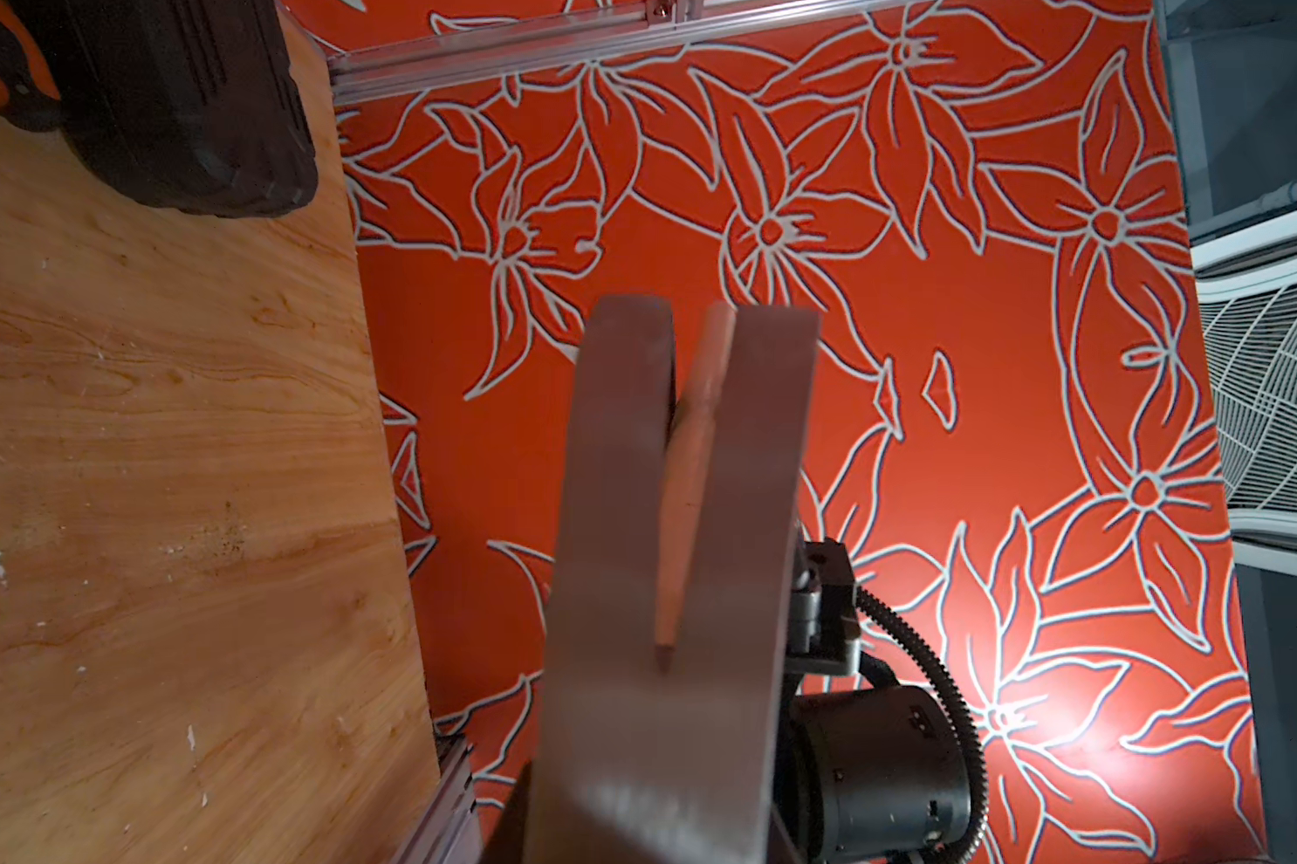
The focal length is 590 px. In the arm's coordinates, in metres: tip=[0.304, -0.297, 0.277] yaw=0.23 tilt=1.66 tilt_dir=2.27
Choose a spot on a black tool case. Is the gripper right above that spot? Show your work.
Black tool case: pixel (154, 26)
Spot straight below the gripper: left of the image
Error right in the image ≈ -0.300 m (measured in the arm's xy plane; from this camera angle, the point appears right of the landing spot)
Error up in the image ≈ 0.199 m
Image right, in the arm's axes = (cos(yaw), sin(yaw)) = (cos(0.23), sin(0.23)) = (0.974, 0.228)
Image up, in the arm's axes = (-sin(yaw), cos(yaw)) = (-0.228, 0.974)
Move = error right * image right + error up * image up = -0.300 * (0.974, 0.228) + 0.199 * (-0.228, 0.974) = (-0.338, 0.125) m
Goal = tip + move = (0.304, -0.297) + (-0.338, 0.125) = (-0.034, -0.172) m
Length of the move = sqrt((-0.338)^2 + 0.125^2) = 0.360 m
Lined up (within 0.02 m)? 0.360 >= 0.02, so no
